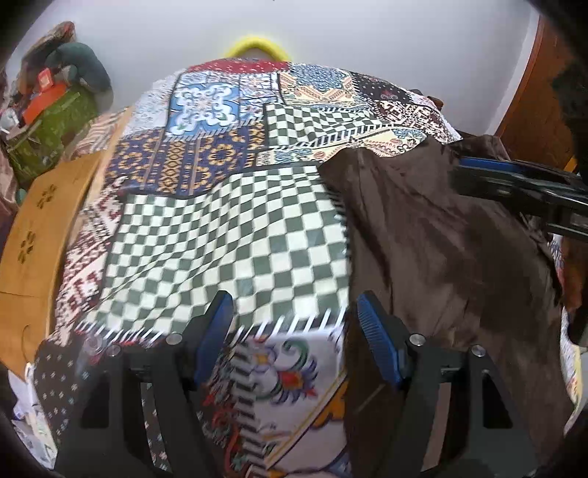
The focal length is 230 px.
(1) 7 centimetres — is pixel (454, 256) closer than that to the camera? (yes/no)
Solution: No
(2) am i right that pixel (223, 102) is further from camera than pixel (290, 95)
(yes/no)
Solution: No
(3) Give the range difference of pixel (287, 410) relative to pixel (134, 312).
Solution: Approx. -5.1 centimetres
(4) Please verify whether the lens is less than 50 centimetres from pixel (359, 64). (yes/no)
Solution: No
